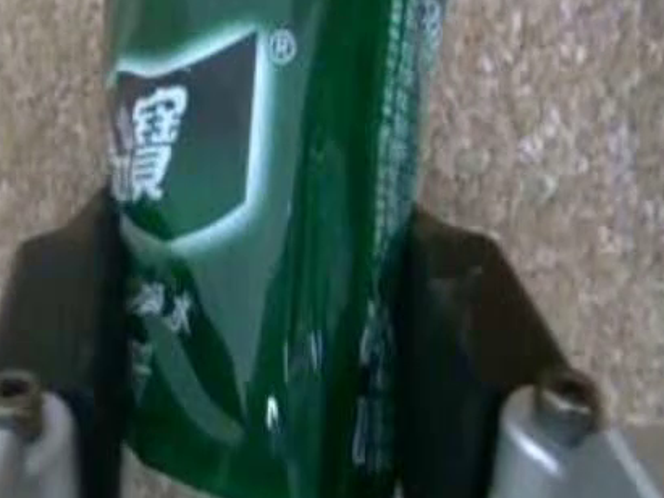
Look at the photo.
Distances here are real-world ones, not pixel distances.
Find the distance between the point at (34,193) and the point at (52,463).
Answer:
89 mm
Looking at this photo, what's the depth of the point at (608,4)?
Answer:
173 mm
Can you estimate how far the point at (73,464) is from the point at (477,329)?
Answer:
49 mm
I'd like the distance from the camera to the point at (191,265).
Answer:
104 mm
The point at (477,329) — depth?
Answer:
99 mm
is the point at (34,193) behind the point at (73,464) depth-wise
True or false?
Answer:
true
